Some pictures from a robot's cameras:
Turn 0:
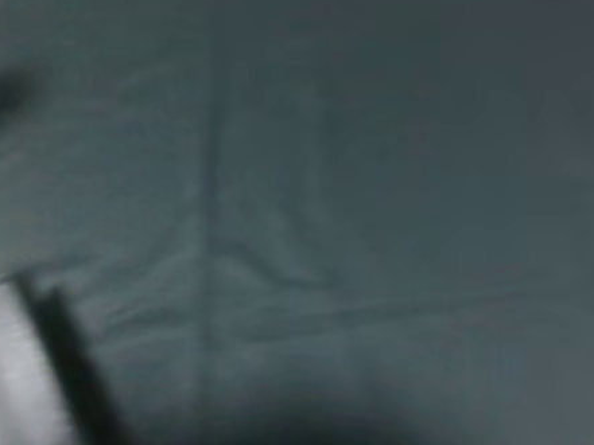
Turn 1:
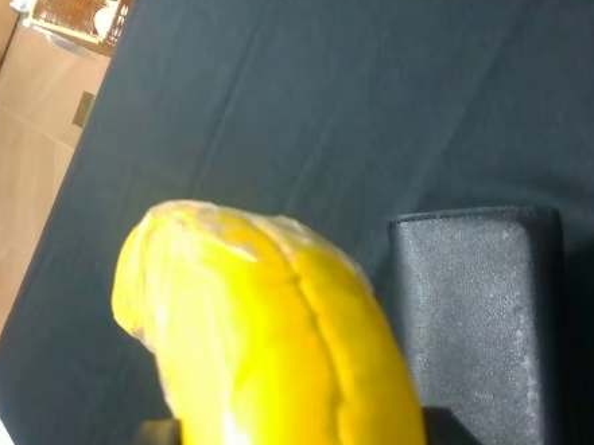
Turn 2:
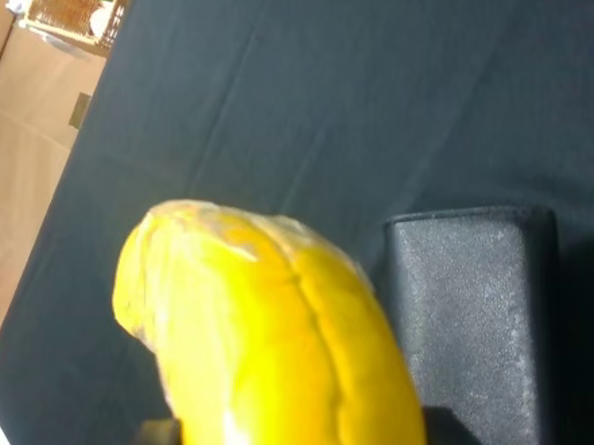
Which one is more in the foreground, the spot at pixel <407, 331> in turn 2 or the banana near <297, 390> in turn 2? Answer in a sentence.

The nearer one is the banana near <297, 390> in turn 2.

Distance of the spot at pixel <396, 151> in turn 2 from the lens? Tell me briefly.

Somewhere near 399 mm.

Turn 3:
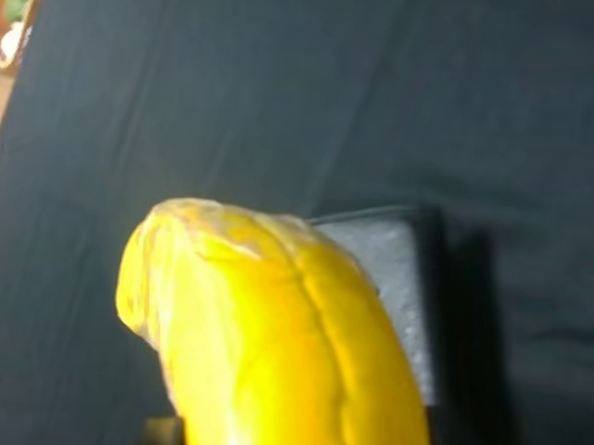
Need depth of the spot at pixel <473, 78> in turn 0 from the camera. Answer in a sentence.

It's about 440 mm away.

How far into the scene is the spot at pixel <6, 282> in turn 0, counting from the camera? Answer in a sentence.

Its depth is about 469 mm.

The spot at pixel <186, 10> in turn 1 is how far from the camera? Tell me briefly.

About 640 mm.

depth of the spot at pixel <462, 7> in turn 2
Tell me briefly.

Roughly 395 mm from the viewpoint.

